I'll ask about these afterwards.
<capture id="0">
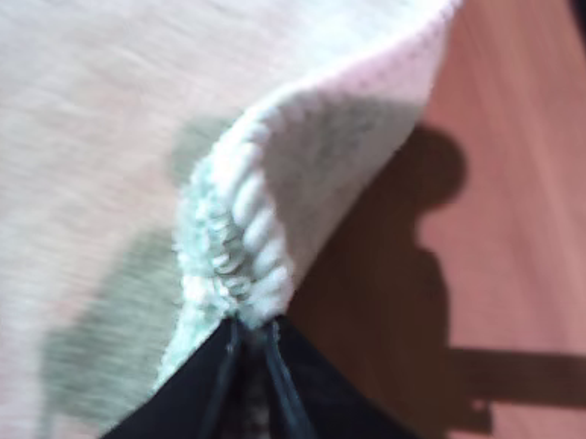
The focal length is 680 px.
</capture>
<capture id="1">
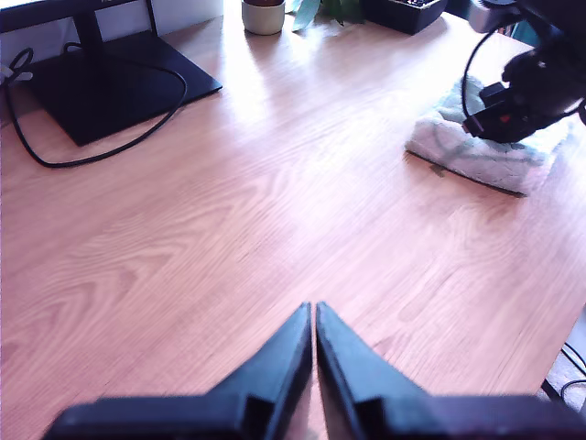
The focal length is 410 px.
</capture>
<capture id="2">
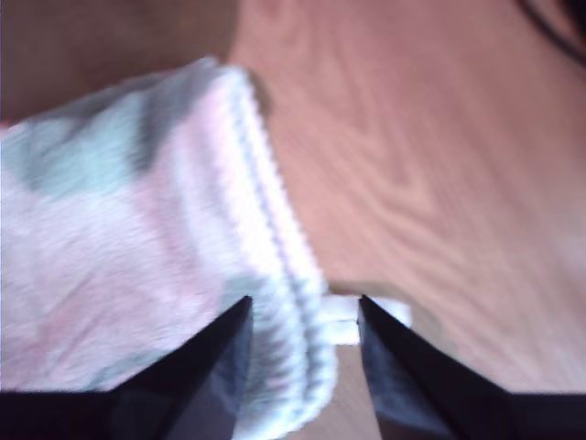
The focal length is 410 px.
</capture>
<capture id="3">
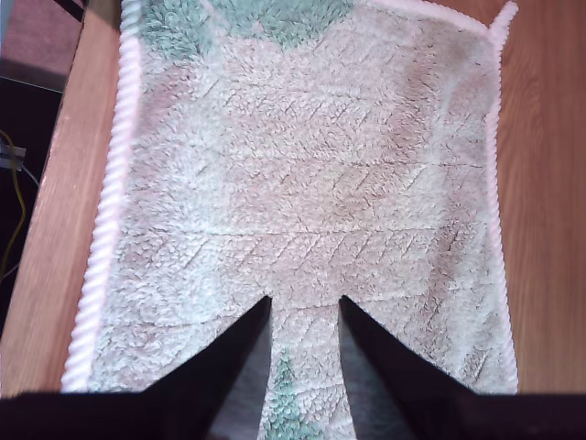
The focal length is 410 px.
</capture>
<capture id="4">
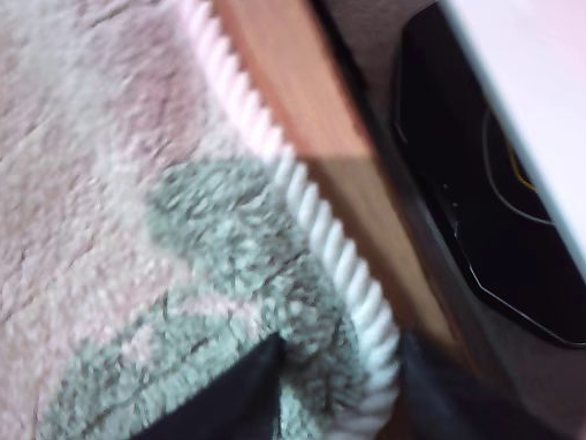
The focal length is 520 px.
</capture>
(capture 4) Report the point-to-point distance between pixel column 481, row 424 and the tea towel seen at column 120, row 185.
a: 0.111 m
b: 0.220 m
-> a: 0.111 m
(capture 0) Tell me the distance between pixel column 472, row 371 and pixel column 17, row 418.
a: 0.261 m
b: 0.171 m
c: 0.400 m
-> b: 0.171 m
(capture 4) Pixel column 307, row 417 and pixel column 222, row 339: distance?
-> 0.029 m
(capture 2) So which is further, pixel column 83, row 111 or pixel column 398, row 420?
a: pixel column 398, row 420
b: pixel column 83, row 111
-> b: pixel column 83, row 111
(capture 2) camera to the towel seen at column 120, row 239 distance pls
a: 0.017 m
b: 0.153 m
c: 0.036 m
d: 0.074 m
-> b: 0.153 m
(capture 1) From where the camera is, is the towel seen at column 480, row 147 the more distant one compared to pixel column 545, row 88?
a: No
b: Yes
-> b: Yes
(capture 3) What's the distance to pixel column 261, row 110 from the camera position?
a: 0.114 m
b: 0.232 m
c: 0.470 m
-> b: 0.232 m
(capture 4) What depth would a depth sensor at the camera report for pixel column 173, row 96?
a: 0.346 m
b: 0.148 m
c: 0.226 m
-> b: 0.148 m
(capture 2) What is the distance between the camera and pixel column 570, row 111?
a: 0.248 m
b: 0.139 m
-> a: 0.248 m
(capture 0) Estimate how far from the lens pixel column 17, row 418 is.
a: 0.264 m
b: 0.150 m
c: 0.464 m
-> a: 0.264 m
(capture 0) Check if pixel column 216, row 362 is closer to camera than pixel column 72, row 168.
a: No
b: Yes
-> b: Yes
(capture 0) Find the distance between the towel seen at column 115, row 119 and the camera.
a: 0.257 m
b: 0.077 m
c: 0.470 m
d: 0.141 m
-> a: 0.257 m
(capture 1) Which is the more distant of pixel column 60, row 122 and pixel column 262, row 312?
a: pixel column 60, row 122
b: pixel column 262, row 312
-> a: pixel column 60, row 122
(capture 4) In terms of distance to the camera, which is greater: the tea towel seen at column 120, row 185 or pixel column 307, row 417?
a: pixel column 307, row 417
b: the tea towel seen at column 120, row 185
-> b: the tea towel seen at column 120, row 185
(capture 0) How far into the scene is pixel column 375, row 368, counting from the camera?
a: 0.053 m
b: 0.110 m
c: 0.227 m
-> c: 0.227 m
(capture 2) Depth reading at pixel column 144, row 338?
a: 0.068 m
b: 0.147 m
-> b: 0.147 m
